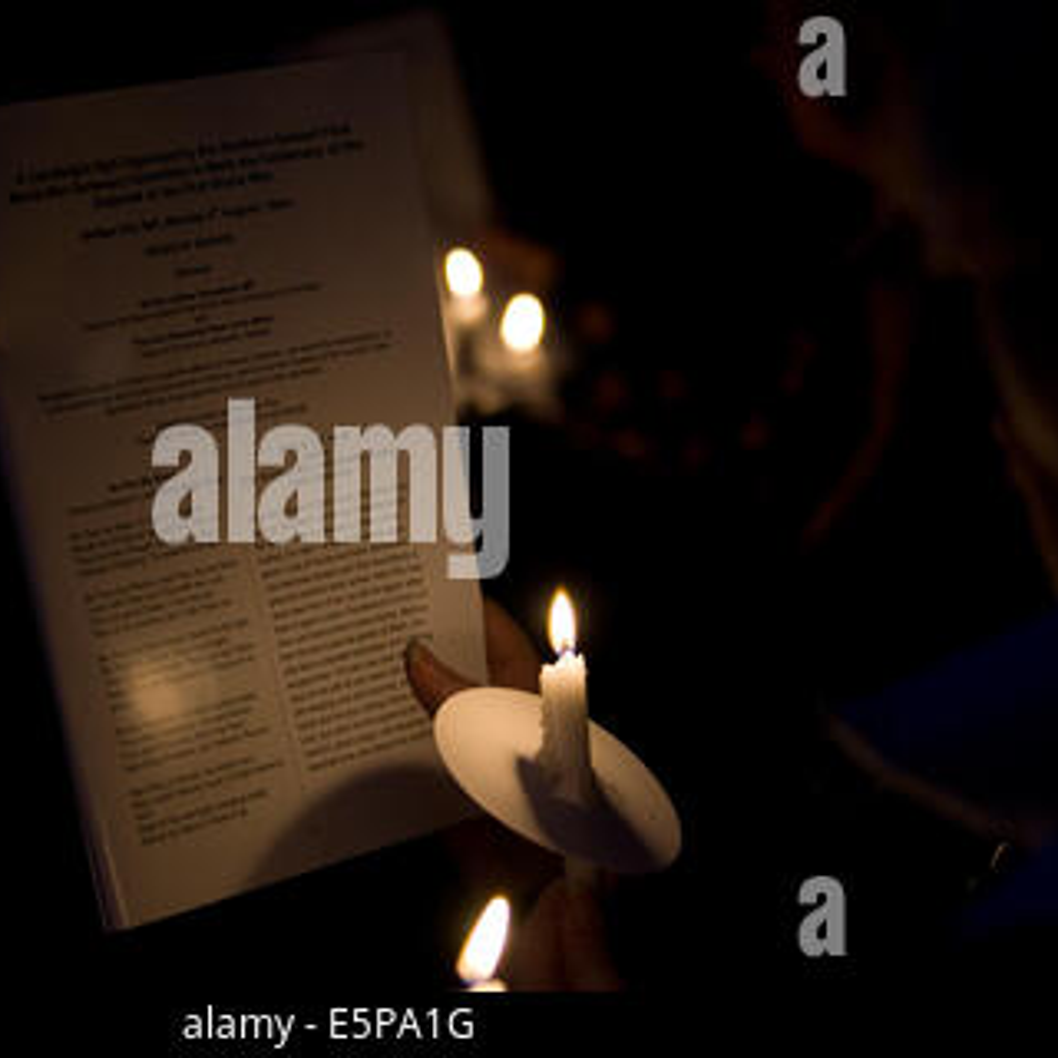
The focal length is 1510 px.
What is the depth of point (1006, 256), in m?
0.416
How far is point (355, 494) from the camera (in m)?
0.563
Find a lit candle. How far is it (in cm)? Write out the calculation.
Location: (567, 709)
Edge pixels: (560, 590), (570, 798)
Span in pixels = √((570 - 560)² + (798 - 590)²) = 208 px
Actual span ≈ 6.9 cm
Distance from the camera = focal length · actual span / span in pixels = 1510 · 6.9 / 208 = 50.1 cm
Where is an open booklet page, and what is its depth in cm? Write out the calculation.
Location: (183, 335)
Edge pixels: (176, 84), (262, 877)
Span in pixels = √((262 - 176)² + (877 - 84)²) = 798 px
Actual span ≈ 28.6 cm
Distance from the camera = focal length · actual span / span in pixels = 1510 · 28.6 / 798 = 54.1 cm
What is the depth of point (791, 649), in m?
0.713
